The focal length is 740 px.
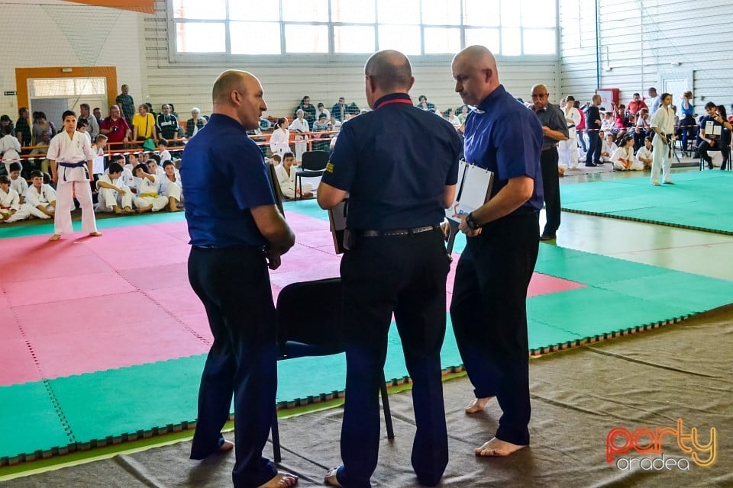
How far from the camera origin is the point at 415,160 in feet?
9.73

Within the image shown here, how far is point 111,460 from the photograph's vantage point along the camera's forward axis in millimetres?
3443

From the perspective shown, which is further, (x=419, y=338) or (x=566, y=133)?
(x=566, y=133)

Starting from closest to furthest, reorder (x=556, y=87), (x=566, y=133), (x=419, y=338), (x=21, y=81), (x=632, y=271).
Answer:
1. (x=419, y=338)
2. (x=632, y=271)
3. (x=566, y=133)
4. (x=21, y=81)
5. (x=556, y=87)

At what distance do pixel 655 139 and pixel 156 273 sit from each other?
9.46 meters

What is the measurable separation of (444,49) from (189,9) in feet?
27.9

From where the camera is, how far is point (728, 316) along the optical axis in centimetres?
557

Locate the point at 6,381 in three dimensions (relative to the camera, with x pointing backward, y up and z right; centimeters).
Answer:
(-464, -86, -224)

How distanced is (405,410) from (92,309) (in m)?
3.52

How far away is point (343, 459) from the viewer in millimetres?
3086

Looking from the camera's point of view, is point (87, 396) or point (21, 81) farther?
point (21, 81)

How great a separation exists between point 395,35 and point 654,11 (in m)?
7.93

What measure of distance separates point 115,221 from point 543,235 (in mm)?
6844

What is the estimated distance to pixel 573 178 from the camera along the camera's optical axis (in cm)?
1598

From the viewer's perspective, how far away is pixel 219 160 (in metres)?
2.97

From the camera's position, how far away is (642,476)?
10.3 feet

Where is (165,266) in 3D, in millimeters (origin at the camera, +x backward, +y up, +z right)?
(-8102, -245, -2189)

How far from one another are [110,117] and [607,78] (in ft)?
53.6

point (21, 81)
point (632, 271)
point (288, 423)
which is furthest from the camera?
point (21, 81)

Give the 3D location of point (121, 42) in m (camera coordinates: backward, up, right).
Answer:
(-18.78, 5.09, -6.19)

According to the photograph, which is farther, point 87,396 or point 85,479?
point 87,396

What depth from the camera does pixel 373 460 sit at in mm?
3061

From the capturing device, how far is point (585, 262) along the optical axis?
761 centimetres
